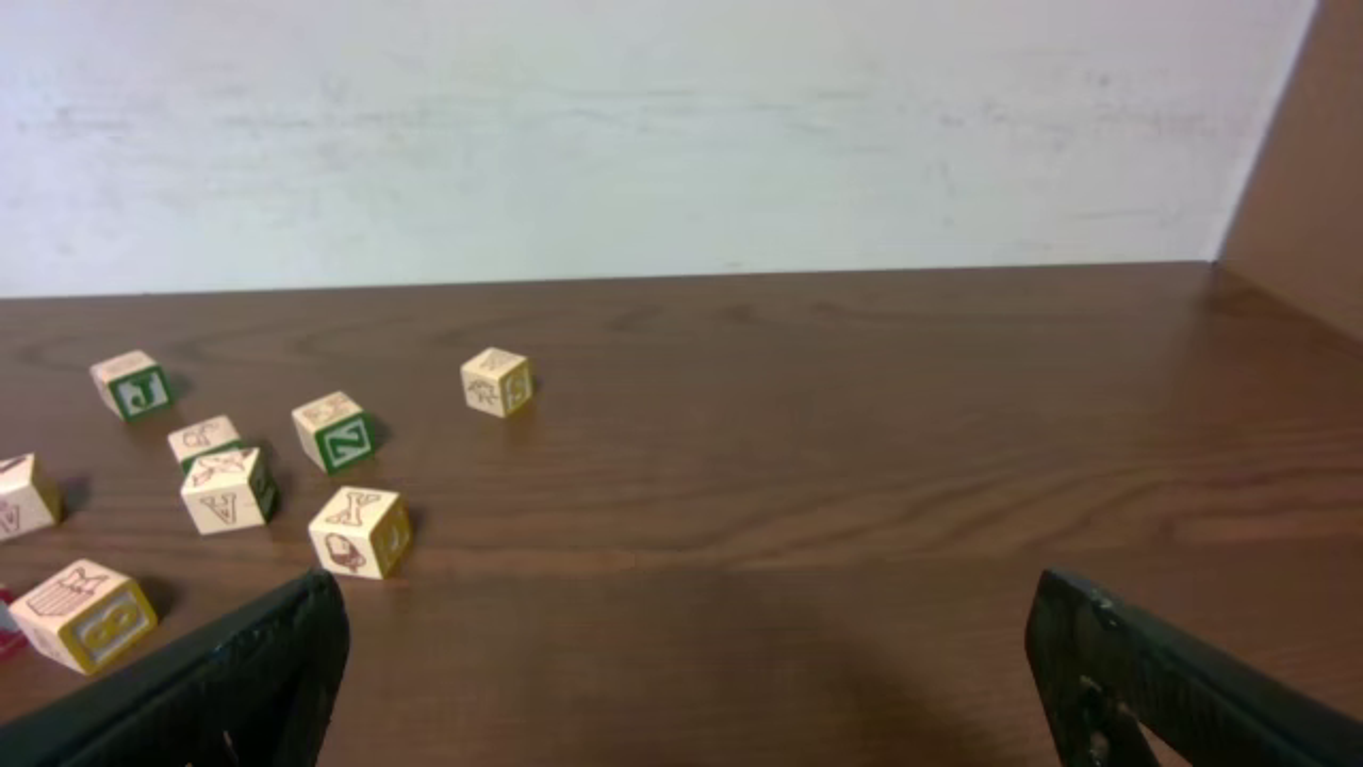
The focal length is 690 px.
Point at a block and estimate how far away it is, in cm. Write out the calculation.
Location: (363, 525)
Endpoints: (310, 524), (408, 539)
Size in pixels = sqrt((408 - 310)^2 + (539 - 524)^2) = 99 px
Physical size: about 4.4 cm
Depth = focal length * physical size / size in pixels = 690 * 4.4 / 99 = 30.7 cm
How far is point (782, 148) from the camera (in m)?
0.573
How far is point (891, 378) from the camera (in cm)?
47.2
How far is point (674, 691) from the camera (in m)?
0.271
